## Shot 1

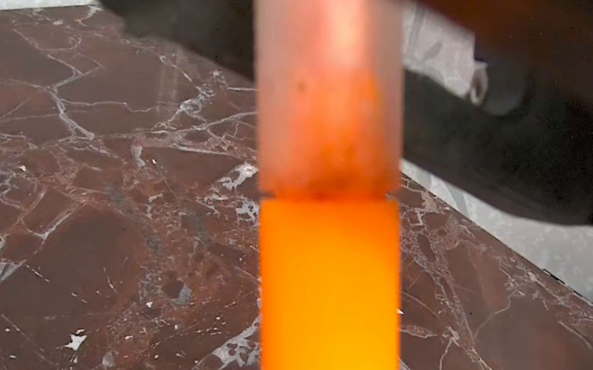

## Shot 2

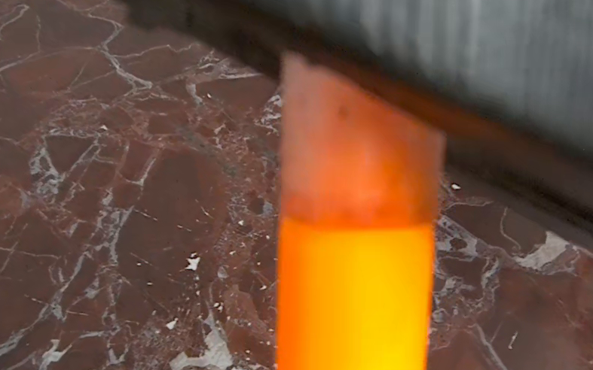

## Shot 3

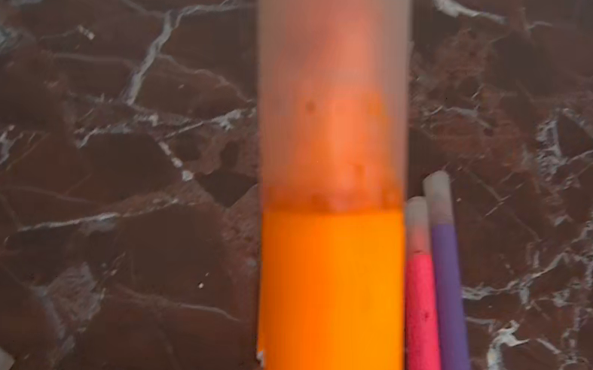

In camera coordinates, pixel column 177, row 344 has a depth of 22.2 cm.
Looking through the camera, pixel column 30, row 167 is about 26.2 cm away.
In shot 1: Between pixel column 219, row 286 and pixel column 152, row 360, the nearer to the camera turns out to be pixel column 152, row 360.
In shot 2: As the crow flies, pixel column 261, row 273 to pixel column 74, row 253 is 13.4 cm.
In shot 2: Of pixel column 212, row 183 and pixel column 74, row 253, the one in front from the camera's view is pixel column 74, row 253.
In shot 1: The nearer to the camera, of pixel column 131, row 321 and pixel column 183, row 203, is pixel column 131, row 321.
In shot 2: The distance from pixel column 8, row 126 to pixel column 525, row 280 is 44.9 cm.
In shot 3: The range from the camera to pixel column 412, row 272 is 25.8 cm.
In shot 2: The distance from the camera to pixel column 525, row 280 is 39.0 cm.
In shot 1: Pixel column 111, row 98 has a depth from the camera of 53.5 cm.
